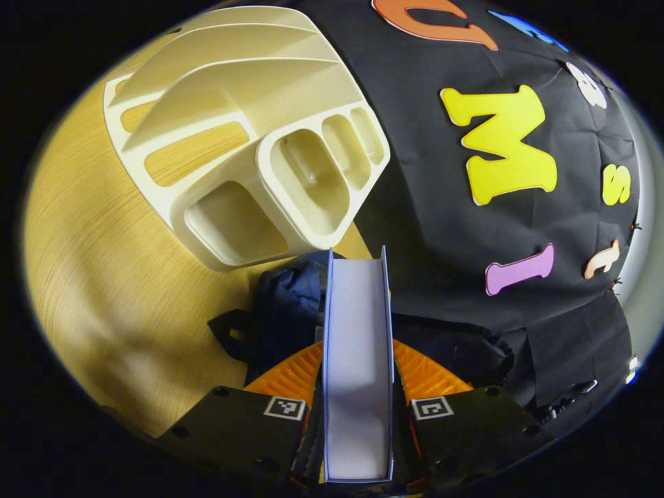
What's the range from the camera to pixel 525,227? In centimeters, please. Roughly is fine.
45
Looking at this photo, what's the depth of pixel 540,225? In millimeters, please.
432
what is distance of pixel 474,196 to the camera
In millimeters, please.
464
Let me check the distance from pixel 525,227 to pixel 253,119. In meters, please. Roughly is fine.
0.73
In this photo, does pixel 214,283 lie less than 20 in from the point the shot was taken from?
Yep
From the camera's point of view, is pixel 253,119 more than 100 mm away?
Yep
